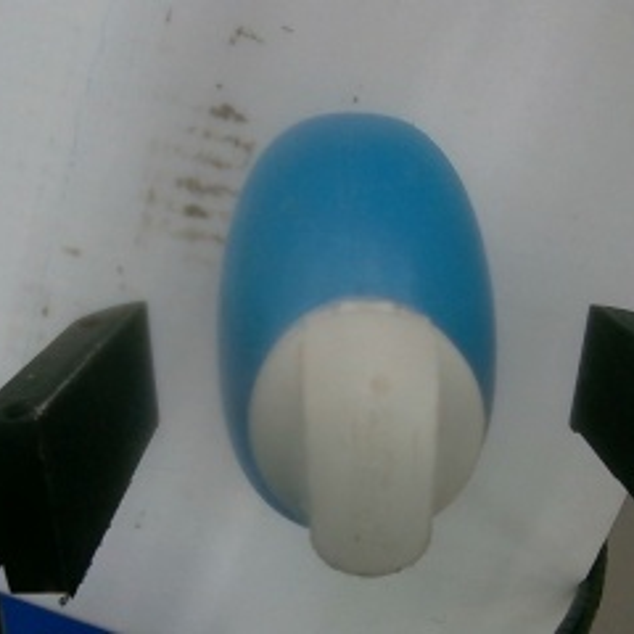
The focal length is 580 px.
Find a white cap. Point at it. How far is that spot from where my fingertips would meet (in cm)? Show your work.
Where the fingertips would meet: pixel (358, 355), depth ≈ 11.4 cm
White cap: pixel (365, 397), depth ≈ 7.2 cm
Forward = object depth - fingertip depth = 7.2 - 11.4 = -4.2 cm
Right of the fingertips ≈ -0.3 cm
Down from the fingertips ≈ 0.3 cm
Straight-line distance = √(forward² + right² + down²) = √((-4.2)² + (-0.3)² + 0.3²) = 4.2 cm
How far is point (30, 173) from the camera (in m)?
0.259
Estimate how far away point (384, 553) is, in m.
0.071
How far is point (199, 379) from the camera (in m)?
0.273
